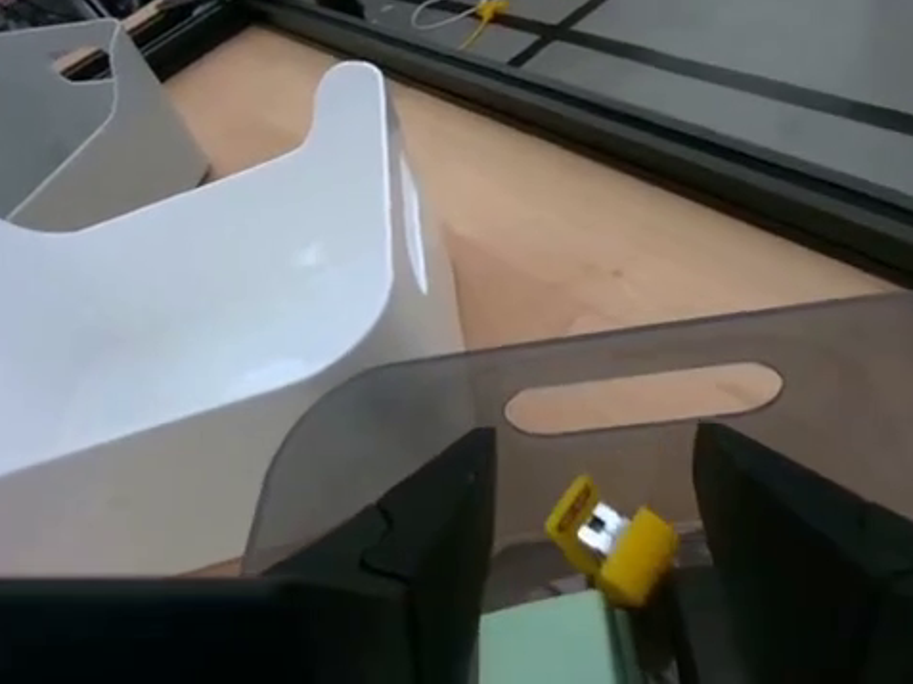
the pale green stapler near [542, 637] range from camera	5.0 inches
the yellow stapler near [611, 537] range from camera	5.3 inches
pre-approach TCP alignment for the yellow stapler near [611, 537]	right: 0.2 inches and down: 1.2 inches
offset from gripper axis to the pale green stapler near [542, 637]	left: 0.4 inches and down: 1.8 inches
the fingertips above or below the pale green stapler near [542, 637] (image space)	above
